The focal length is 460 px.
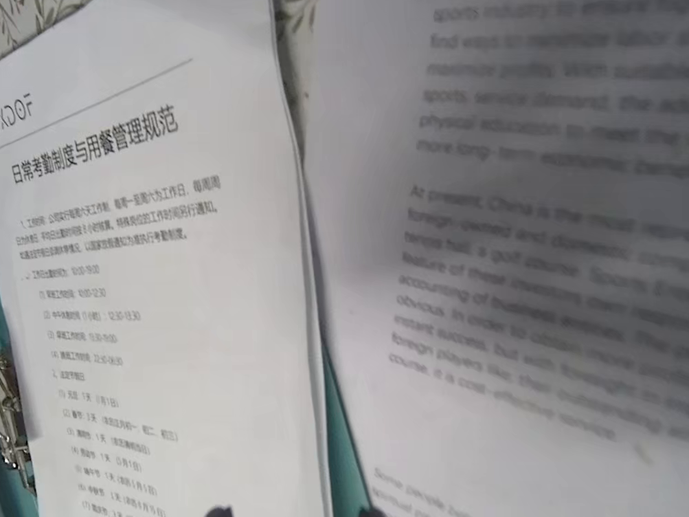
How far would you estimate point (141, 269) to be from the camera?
0.176 metres

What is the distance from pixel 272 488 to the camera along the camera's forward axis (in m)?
0.160

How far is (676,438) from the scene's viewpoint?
0.343 ft

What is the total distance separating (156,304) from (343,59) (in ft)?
0.363

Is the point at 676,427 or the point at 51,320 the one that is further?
the point at 51,320

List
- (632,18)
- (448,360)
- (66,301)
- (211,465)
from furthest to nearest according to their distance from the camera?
(66,301), (211,465), (448,360), (632,18)

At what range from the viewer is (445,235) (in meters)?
0.120

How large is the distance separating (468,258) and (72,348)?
191 mm

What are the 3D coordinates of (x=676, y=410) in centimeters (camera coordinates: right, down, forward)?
(6.8, 3.0, 10.4)

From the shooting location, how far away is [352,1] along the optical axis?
0.395ft

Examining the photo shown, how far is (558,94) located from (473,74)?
18mm

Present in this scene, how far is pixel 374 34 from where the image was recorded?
0.391ft

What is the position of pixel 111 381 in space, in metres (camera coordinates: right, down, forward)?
(-0.107, 0.052, 0.200)

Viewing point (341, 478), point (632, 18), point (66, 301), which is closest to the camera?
point (632, 18)

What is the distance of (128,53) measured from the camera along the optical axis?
0.505ft

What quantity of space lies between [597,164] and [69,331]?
22.0cm

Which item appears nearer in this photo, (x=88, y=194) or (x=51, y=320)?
(x=88, y=194)

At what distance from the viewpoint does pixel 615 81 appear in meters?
0.099

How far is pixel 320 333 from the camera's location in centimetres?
14.3

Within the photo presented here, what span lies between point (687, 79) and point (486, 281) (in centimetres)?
5.2

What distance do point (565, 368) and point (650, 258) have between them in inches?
1.13

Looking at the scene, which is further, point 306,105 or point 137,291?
point 137,291

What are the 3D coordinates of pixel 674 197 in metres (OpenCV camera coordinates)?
(0.063, -0.011, 0.098)
